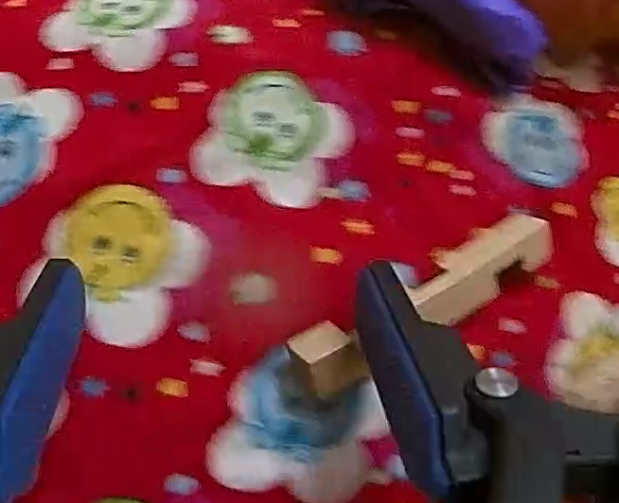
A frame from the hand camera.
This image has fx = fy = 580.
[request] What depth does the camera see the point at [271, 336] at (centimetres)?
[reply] Somewhere near 13.3 cm.
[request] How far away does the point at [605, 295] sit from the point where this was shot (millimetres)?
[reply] That's 159 mm.
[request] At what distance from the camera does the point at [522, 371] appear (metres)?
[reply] About 0.143 m.
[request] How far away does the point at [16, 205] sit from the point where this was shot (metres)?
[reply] Somewhere near 0.127 m.
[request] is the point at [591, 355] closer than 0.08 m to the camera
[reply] No
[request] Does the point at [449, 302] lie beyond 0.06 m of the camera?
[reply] Yes
